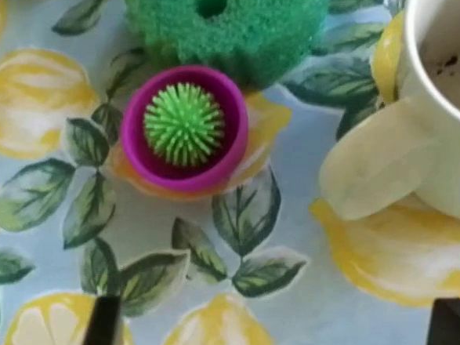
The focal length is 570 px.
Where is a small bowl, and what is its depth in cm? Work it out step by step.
Pixel: (189, 180)
Edge pixels: (121, 128), (248, 128)
Size in pixels = 248 - 121 = 127 px
Actual size ≈ 6.0 cm
Distance = focal length × actual size / size in pixels = 570 × 6.0 / 127 = 26.9 cm
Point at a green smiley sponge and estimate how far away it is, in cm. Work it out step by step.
Pixel: (230, 17)
Edge pixels: (131, 26), (320, 26)
Size in pixels = 320 - 131 = 189 px
Actual size ≈ 9.0 cm
Distance = focal length × actual size / size in pixels = 570 × 9.0 / 189 = 27.1 cm
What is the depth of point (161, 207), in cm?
29.4
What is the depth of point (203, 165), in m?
0.27
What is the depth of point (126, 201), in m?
0.30
